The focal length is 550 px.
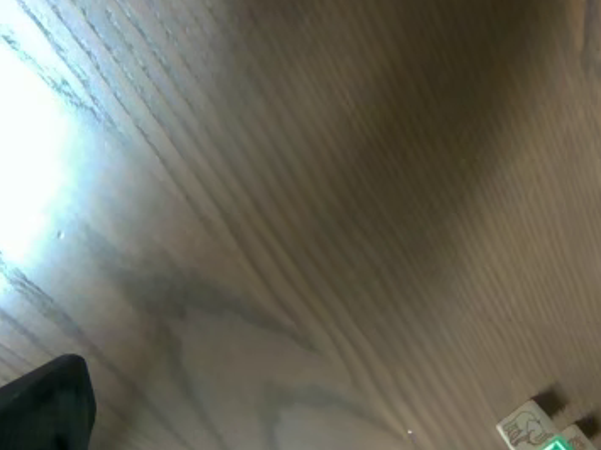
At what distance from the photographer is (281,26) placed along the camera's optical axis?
0.670ft

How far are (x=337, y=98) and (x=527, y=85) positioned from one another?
9.0 cm

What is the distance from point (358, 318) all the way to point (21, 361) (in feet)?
0.509

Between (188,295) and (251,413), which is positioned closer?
(188,295)

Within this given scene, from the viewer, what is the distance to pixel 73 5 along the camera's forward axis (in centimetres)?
18.8

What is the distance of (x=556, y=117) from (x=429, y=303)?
0.115 meters

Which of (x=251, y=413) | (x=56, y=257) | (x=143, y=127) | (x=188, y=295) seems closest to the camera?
(x=143, y=127)

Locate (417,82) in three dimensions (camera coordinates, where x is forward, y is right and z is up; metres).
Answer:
(0.226, 0.050, 0.061)

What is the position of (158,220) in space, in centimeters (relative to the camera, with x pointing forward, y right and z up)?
(23.5, -5.8, 0.2)

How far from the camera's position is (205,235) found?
9.57 inches

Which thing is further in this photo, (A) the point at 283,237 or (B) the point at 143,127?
(A) the point at 283,237

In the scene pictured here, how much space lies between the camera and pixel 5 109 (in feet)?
0.660

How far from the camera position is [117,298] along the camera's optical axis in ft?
0.820

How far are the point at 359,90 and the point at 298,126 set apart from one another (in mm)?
29

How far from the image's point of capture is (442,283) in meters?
0.286

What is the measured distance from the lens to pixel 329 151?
23.4 centimetres

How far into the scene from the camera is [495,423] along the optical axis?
1.180 feet

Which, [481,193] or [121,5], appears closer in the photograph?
[121,5]

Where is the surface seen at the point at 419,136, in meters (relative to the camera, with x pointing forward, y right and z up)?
(0.239, 0.053, 0.040)

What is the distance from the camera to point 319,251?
0.850ft

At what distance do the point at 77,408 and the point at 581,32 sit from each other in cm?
24.1

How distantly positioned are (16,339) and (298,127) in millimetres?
152

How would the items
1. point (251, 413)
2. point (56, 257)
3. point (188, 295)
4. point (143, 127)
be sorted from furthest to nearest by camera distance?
point (251, 413) → point (188, 295) → point (56, 257) → point (143, 127)
